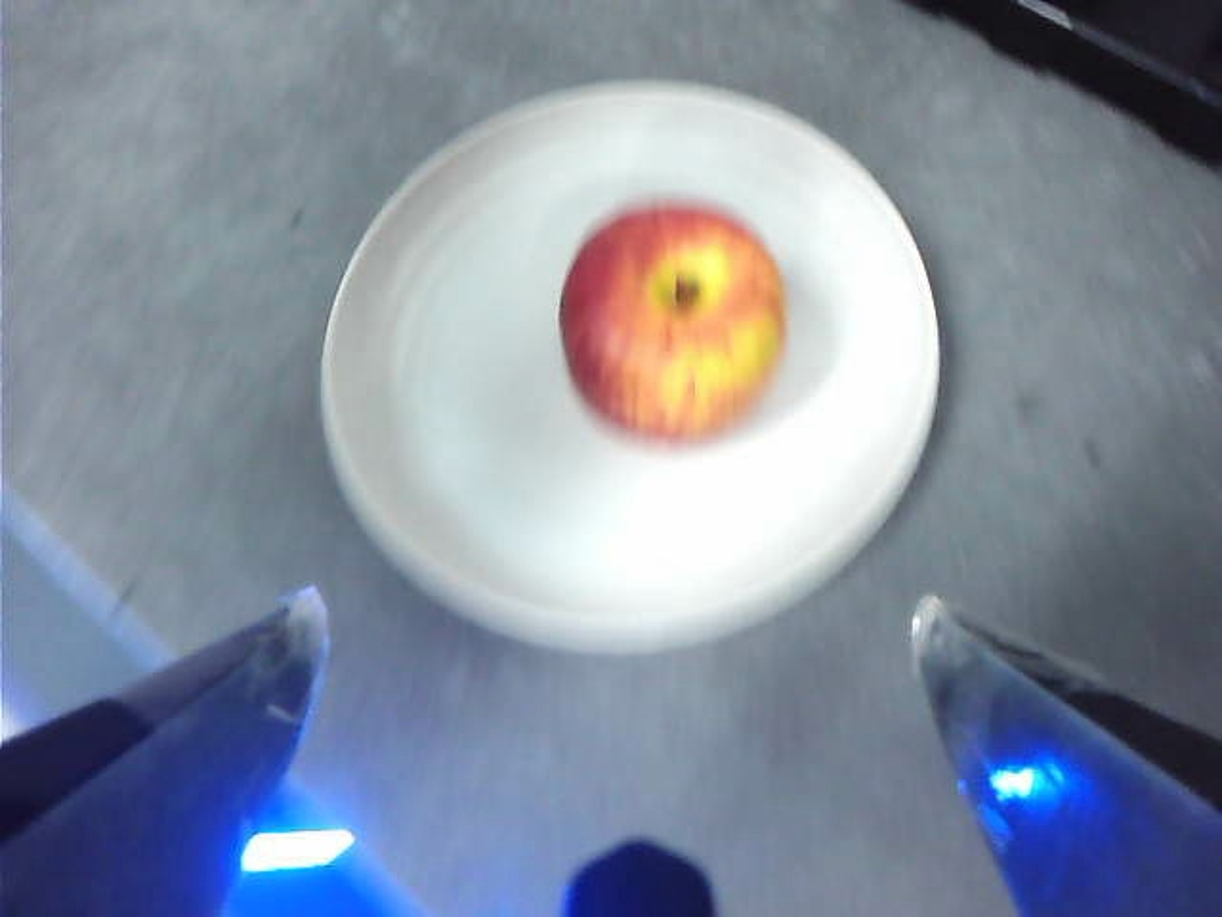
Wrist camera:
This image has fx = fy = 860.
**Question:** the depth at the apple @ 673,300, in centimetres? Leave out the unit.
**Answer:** 23.8

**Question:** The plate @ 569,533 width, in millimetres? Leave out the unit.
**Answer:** 201

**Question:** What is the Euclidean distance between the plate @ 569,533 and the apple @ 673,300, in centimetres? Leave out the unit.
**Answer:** 9.2

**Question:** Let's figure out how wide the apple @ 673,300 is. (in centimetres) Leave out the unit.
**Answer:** 6.4

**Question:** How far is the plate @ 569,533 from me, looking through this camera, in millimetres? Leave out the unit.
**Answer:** 290

